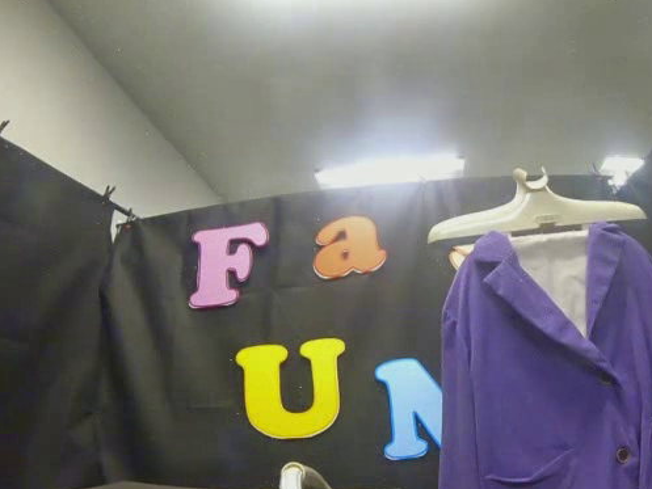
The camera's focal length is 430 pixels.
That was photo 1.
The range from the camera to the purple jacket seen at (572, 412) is 44.4 cm.
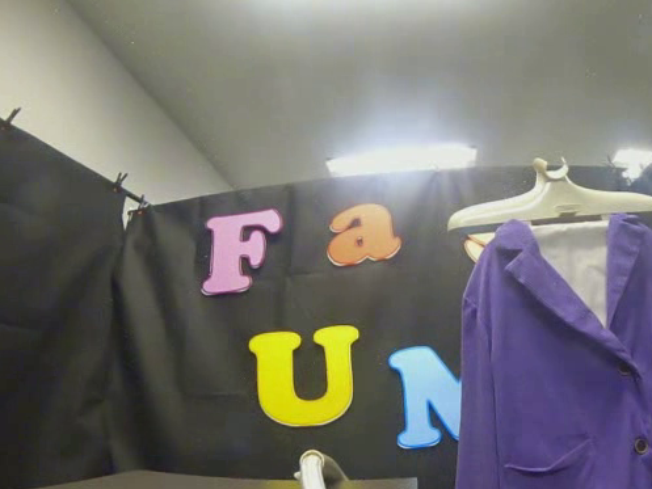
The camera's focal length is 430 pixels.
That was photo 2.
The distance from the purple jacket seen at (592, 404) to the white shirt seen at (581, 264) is 24.2 cm.
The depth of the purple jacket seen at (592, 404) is 43.6 cm.
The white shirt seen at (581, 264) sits 56.1 cm from the camera.
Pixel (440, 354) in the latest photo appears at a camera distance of 105.5 cm.
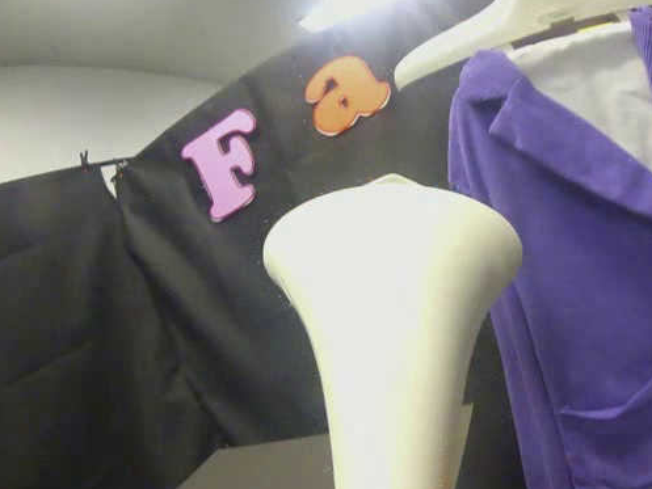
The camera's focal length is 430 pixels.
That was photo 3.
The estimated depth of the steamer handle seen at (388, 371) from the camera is 10.8 cm.
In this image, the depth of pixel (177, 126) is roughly 127.5 cm.
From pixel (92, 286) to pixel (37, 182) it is 45.0 cm.
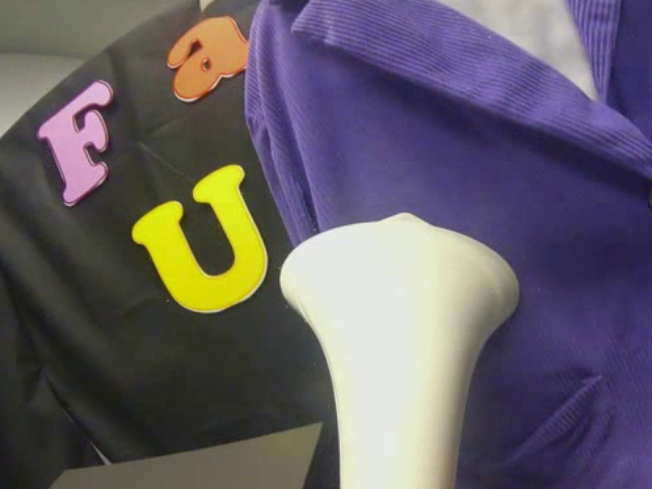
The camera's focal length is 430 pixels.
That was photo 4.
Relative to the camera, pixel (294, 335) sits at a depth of 87.7 cm.
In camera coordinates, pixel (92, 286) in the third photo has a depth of 112.8 cm.
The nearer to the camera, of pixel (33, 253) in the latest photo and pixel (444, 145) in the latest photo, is pixel (444, 145) in the latest photo.
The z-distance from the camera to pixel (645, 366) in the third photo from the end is 43.2 cm.
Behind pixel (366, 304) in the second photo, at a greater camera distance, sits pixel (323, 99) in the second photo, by 138.6 cm.
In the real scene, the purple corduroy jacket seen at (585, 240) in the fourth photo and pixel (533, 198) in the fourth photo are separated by 3.8 cm, point to point.
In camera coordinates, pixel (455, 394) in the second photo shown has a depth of 97.4 cm.
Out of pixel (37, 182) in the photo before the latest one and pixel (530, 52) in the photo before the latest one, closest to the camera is pixel (530, 52) in the photo before the latest one.
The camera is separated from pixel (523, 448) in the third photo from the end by 43.2 cm.
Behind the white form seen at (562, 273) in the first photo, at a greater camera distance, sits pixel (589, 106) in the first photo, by 180.4 cm.
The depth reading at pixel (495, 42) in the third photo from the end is 199.9 cm.
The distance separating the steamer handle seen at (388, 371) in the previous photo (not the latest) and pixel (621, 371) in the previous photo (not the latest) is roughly 32.9 cm.
